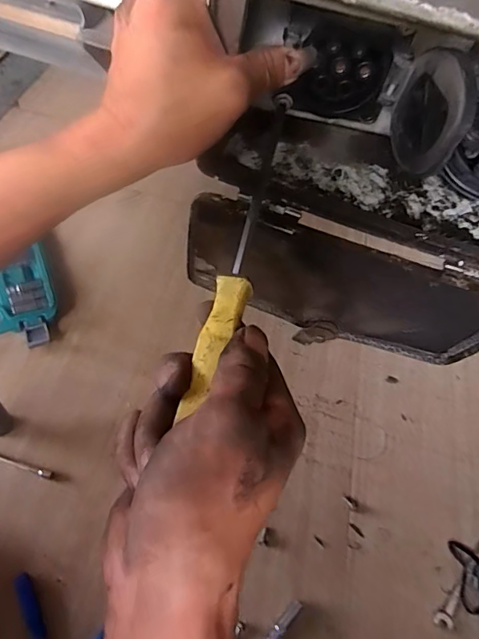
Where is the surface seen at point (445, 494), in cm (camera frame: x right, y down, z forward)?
(25.4, 21.6, 60.5)

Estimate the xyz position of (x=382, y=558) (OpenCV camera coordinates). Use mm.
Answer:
(161, 272, 553)

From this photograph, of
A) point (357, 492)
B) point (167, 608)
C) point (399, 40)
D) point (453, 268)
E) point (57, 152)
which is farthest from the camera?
point (357, 492)

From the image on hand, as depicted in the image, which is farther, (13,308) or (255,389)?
(13,308)

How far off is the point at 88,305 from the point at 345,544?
1.551 ft

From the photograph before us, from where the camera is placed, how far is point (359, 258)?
0.31m

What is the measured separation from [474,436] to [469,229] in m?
0.44

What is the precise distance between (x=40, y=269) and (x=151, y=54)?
0.53 metres

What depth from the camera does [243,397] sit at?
190mm

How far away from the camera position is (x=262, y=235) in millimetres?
320

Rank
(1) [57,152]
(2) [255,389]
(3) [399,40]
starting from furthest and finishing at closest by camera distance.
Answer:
(3) [399,40] > (1) [57,152] > (2) [255,389]

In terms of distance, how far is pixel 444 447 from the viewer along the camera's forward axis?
641 mm

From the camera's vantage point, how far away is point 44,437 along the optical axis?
1.869 ft

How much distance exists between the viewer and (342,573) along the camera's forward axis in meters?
0.54

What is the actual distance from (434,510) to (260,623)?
250 millimetres

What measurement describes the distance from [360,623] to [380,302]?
0.38 meters

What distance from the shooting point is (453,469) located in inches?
24.57

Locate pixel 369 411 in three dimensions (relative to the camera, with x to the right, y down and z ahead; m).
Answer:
(0.177, 0.123, 0.652)

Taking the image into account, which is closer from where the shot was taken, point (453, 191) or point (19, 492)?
point (453, 191)

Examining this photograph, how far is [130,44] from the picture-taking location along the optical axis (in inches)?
8.55

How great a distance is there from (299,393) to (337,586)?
23.2cm

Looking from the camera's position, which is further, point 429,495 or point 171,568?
point 429,495

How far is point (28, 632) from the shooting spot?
466 mm
